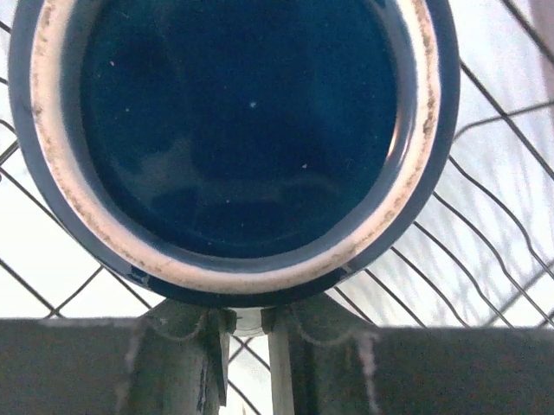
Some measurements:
**Report the depth value at pixel 159,194. A rough figure will do.**
8 cm

**camera to pixel 47,311 distance pls
A rough figure will do.**
27 cm

**Determine whether pixel 451,308 or pixel 420,366 is closer to the camera.**
pixel 420,366

**How far is pixel 47,311 from pixel 159,194? A rough figure will do.**
25 cm

**How far away from the viewer does pixel 401,16 sit? A rough figure will do.**
8 cm

**Does the gap between the lens and pixel 279,152 exceed 4 cm? Answer yes or no.**
yes

**i need the depth for pixel 198,320
A rough figure will do.**
8 cm

